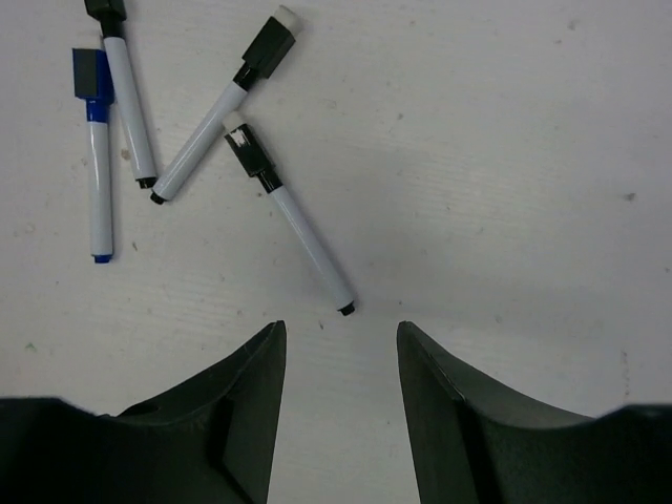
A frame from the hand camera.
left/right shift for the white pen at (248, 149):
Left by 4 cm.
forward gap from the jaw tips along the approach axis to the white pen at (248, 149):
8 cm.
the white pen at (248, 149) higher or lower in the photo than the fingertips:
Higher.
